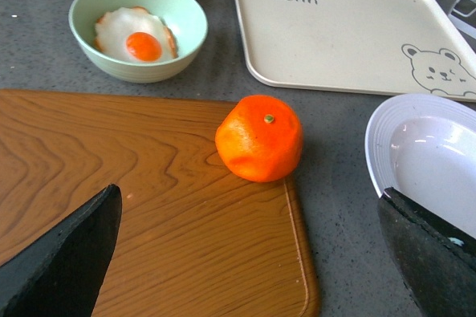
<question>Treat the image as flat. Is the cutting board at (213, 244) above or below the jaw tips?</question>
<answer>Below.</answer>
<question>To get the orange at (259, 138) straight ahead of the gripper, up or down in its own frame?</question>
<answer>Down.</answer>
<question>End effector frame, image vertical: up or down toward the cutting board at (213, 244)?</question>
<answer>Down.</answer>
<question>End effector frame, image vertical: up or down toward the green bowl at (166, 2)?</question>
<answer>Up.</answer>
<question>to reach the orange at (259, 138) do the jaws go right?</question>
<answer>Yep.</answer>
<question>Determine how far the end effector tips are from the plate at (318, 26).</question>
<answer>412mm.</answer>
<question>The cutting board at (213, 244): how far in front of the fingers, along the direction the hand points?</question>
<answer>92mm.</answer>
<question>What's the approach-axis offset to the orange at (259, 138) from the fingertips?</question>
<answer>130mm.</answer>
